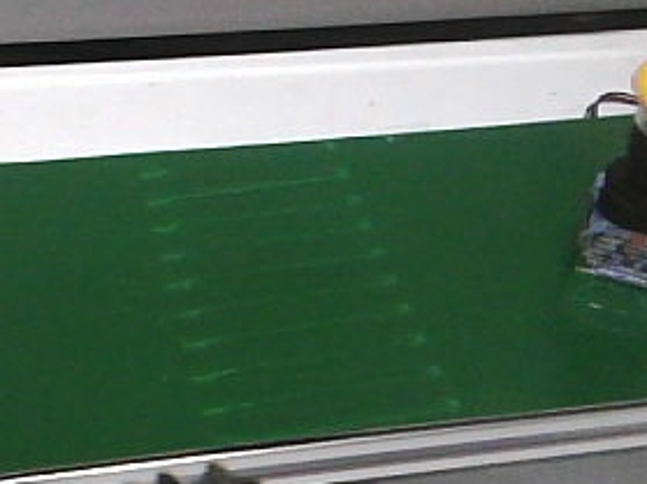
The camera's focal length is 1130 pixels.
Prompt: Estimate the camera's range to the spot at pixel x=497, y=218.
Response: 0.431 metres

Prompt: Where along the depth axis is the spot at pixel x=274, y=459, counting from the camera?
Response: 0.339 metres

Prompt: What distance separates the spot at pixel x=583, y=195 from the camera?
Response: 0.447 metres

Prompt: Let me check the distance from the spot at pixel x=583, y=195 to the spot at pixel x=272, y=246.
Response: 0.124 metres

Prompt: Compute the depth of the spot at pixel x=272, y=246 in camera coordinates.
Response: 0.404 metres

